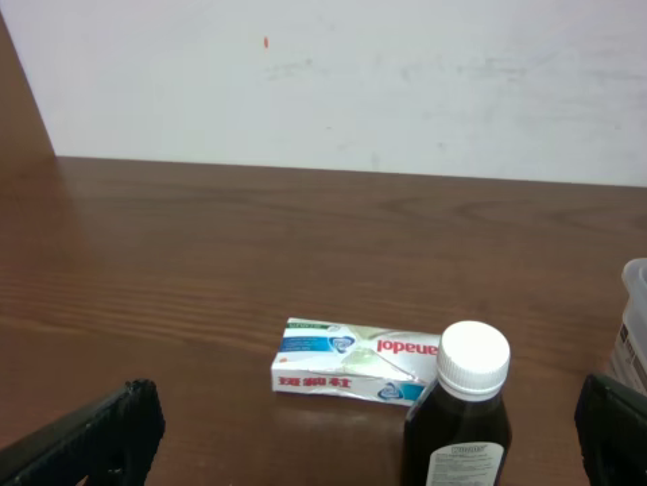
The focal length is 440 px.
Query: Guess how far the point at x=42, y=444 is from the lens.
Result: 6.8 cm
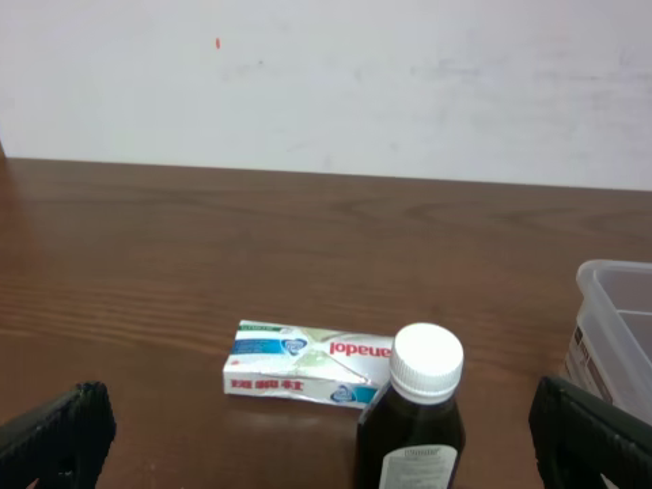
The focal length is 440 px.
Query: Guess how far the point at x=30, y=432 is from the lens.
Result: 6.8 cm
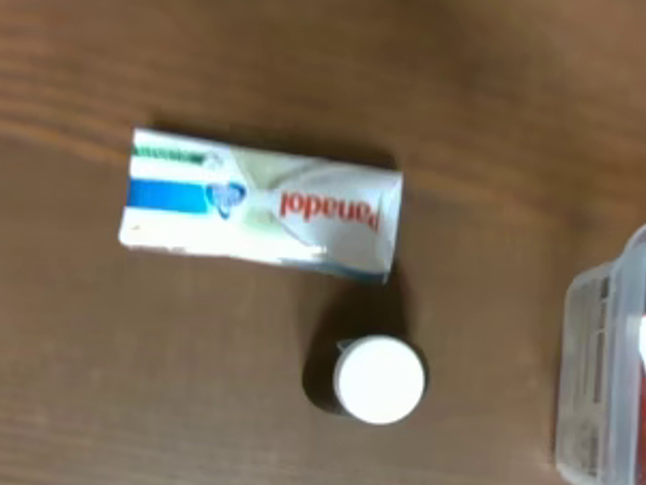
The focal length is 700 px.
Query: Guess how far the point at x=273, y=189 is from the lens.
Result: 32.2 cm
